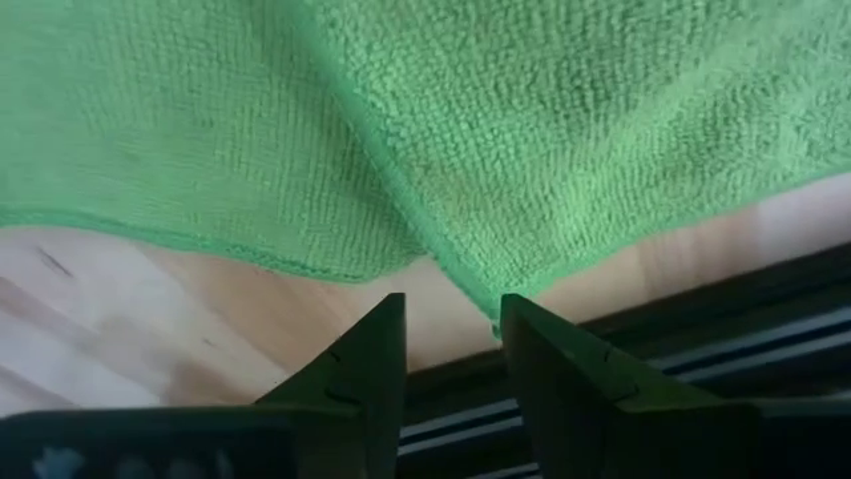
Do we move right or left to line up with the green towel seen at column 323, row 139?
Left.
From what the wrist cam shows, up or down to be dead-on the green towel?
Up.
